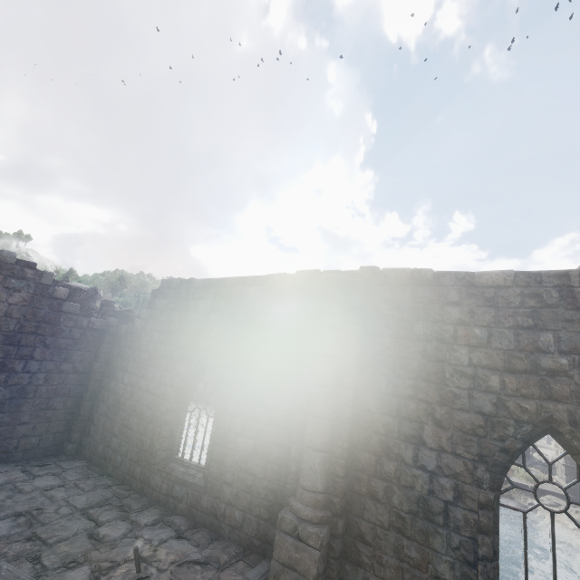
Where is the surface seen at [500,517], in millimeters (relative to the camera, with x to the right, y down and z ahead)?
(16257, 17585, 22375)

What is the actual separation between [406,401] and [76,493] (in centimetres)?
949

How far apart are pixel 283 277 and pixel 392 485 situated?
216 inches

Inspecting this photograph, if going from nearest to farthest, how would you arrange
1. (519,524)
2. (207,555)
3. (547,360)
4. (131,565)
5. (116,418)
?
(547,360)
(131,565)
(207,555)
(116,418)
(519,524)

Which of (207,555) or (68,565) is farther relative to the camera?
(207,555)

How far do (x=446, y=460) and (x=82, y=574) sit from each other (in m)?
7.34

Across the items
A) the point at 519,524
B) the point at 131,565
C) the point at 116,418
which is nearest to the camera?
the point at 131,565

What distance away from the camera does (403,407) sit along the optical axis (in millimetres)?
6137

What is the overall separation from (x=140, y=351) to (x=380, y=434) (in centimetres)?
870

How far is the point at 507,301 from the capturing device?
19.0 ft

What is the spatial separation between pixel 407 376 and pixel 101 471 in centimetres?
1040

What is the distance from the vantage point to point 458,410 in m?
5.68

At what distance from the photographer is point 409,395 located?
20.2ft

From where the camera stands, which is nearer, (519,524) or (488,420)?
(488,420)

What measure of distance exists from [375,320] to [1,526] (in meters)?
9.77

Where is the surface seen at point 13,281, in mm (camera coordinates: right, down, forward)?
(-8920, -277, 9344)

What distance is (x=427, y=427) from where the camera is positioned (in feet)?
19.1

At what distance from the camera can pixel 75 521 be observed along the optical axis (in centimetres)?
714

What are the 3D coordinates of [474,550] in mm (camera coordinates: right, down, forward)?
(3180, 4492, 5000)

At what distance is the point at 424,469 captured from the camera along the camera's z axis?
5668 millimetres

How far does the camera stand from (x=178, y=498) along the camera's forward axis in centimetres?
816

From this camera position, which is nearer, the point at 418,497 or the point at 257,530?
the point at 418,497

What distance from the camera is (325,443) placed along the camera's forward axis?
6.23 m
